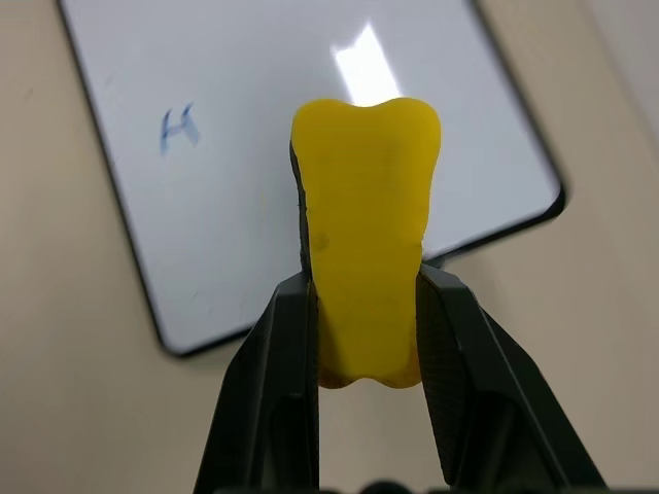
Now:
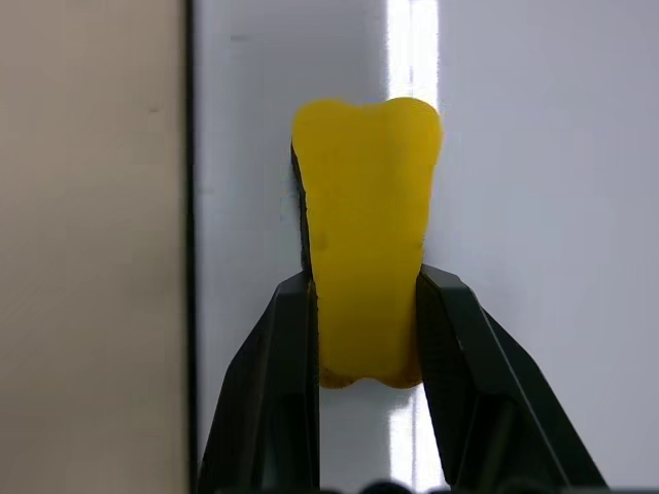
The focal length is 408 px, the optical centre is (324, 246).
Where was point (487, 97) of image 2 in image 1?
[250, 81]
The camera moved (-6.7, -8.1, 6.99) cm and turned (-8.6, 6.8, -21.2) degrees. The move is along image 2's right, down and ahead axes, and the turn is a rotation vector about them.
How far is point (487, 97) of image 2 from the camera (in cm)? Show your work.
Match in image 1: (250, 81)
Lens distortion: small
Corrected for the turn = (250, 81) rotated by (8.6, -6.8, 21.2) degrees = (276, -26)
Parallax in x = 276 - 487 = -211 px
Pixels from centre = 276 - 324 = -48 px
Depth = (focal length * move right - pixels from centre * move ahead) / parallax = (408 * (-6.7) - (-48) * 6.99) / (-211) = (-2733.6 - (-335.52)) / (-211) = -2398.08 / (-211) = 11.4 cm
